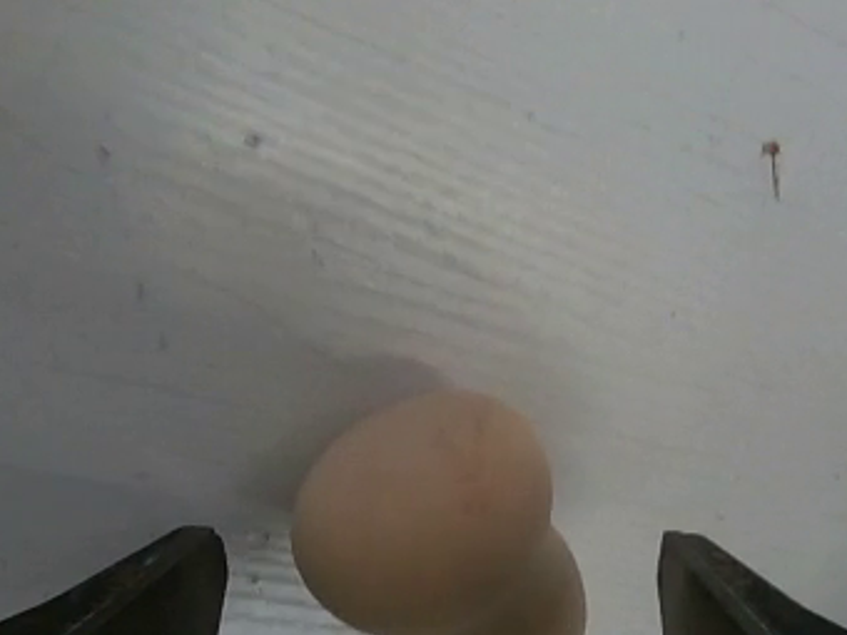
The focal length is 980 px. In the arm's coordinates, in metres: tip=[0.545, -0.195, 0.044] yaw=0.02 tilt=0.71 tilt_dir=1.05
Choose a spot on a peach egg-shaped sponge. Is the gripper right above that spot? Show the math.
Peach egg-shaped sponge: pixel (442, 549)
Spot straight below the gripper: (436, 550)
Gap right in the image ≈ -0.006 m
Gap up in the image ≈ 0.008 m
Image right, in the arm's axes = (cos(yaw), sin(yaw)) = (cos(0.02), sin(0.02)) = (1.000, 0.020)
Image up, in the arm's axes = (-sin(yaw), cos(yaw)) = (-0.020, 1.000)
Move = gap right × image right + gap up × image up = -0.006 × (1.000, 0.020) + 0.008 × (-0.020, 1.000) = (-0.006, 0.008) m
New position = tip + move = (0.545, -0.195) + (-0.006, 0.008) = (0.539, -0.187) m
Length of the move = √((-0.006)² + 0.008²) = 0.010 m
Lined up (within 0.02 m)? 0.010 < 0.02, so yes
